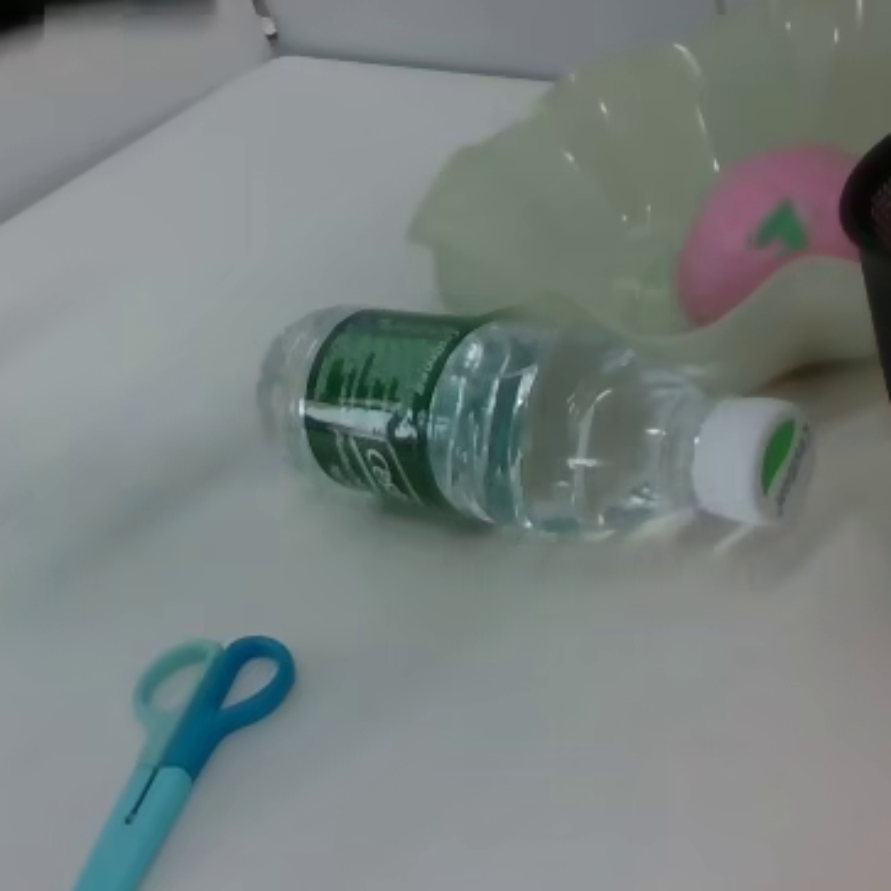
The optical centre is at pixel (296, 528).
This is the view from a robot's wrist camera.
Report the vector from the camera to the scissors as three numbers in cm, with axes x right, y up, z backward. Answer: (-3.2, -5.9, -42.5)
